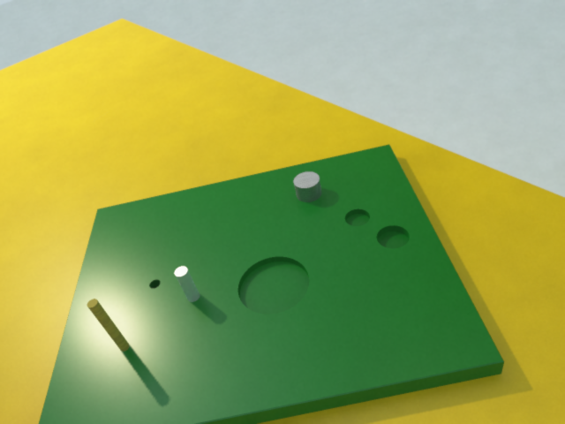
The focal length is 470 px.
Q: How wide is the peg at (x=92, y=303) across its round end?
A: 5 mm
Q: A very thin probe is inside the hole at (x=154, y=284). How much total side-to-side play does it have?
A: 7 mm
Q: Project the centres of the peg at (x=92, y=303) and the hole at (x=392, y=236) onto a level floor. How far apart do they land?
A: 161 mm
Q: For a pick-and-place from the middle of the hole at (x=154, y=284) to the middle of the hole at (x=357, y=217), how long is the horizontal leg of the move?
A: 129 mm
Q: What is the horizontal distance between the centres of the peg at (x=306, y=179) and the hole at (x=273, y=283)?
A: 77 mm
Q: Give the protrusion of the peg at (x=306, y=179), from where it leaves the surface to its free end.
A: 12 mm
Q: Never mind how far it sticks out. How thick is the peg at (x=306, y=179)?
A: 17 mm
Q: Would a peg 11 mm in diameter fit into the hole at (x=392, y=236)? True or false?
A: True
